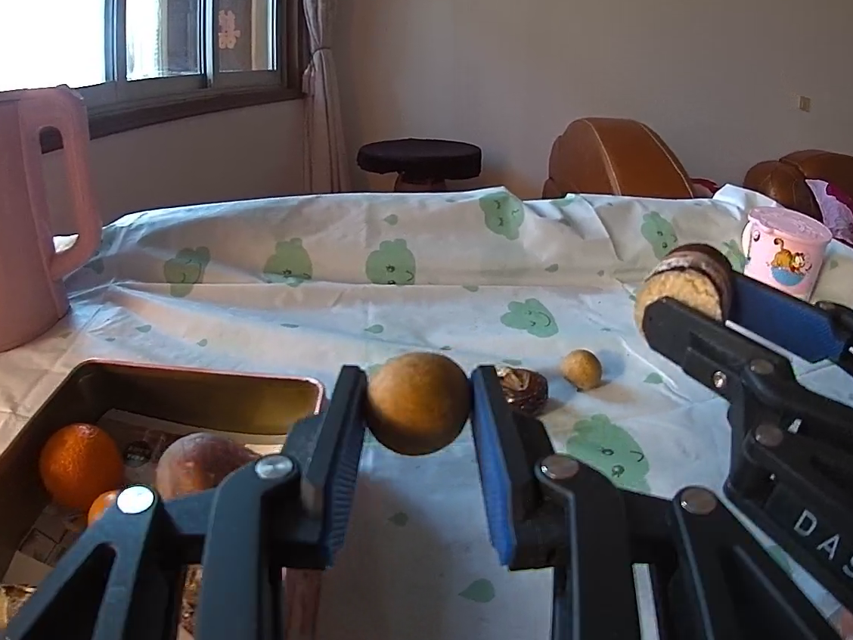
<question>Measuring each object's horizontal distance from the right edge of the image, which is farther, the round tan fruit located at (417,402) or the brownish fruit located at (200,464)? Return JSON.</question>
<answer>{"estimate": "the brownish fruit"}</answer>
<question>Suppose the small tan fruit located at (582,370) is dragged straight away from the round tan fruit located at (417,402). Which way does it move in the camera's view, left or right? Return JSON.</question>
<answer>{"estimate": "right"}</answer>
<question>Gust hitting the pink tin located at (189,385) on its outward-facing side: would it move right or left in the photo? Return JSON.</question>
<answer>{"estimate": "right"}</answer>
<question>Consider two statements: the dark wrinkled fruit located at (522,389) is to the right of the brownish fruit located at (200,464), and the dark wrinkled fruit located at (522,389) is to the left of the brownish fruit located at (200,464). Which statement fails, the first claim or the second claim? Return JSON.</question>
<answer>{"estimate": "the second claim"}</answer>
